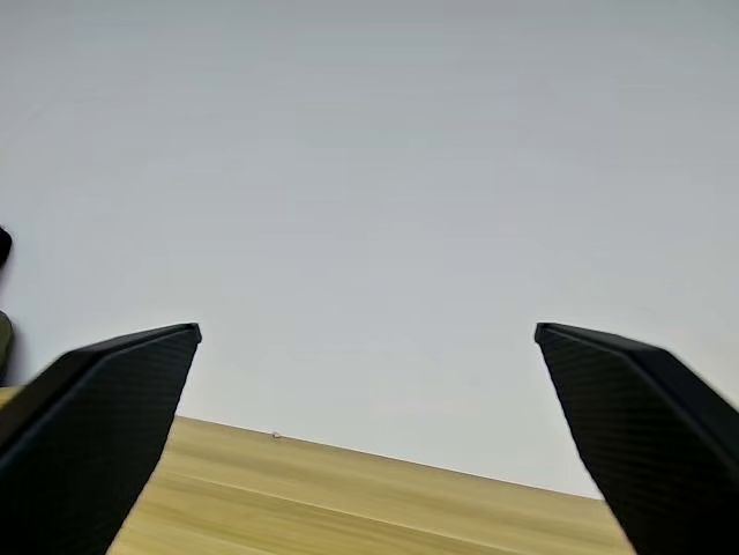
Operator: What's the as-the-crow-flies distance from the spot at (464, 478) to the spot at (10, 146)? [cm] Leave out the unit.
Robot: 138.2
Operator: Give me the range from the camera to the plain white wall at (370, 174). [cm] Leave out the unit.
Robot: 73.0
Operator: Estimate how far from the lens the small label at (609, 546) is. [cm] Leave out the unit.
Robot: Small label not found
